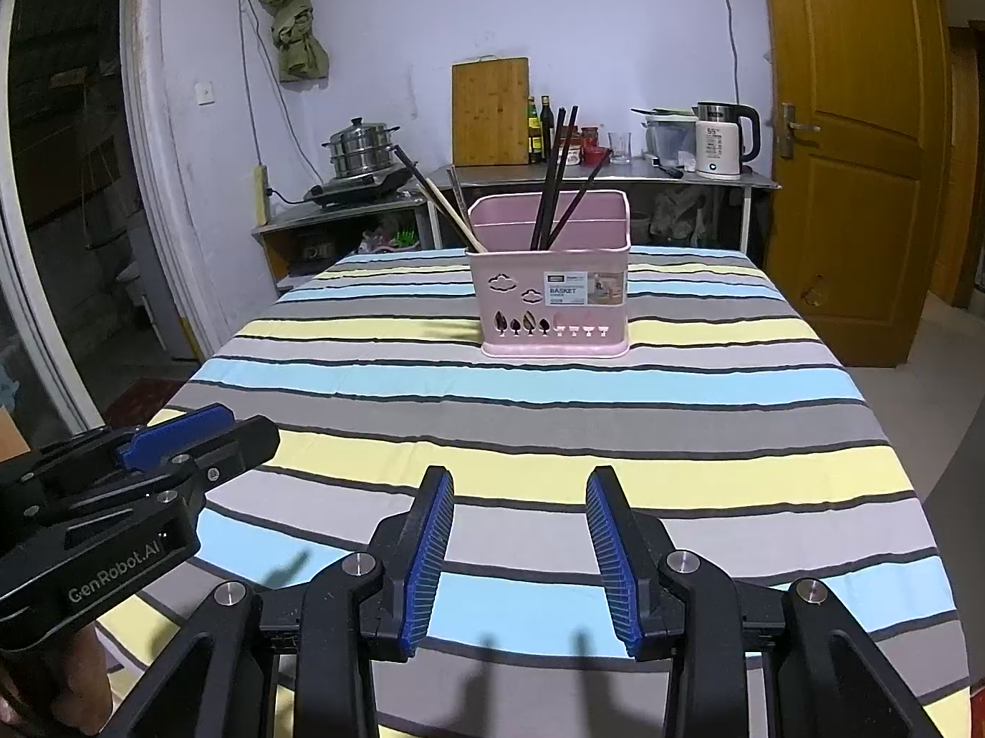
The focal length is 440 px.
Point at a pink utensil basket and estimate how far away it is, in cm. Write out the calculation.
Location: (561, 300)
Endpoints: (472, 274), (626, 274)
Size in the image = 626 - 472 = 154 px
True size: about 13.7 cm
Depth = focal length * true size / size in the image = 440 * 13.7 / 154 = 39.1 cm
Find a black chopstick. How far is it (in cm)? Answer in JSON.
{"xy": [549, 239], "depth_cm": 36.1}
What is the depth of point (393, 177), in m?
1.409
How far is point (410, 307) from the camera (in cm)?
53.9
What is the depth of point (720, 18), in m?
1.123
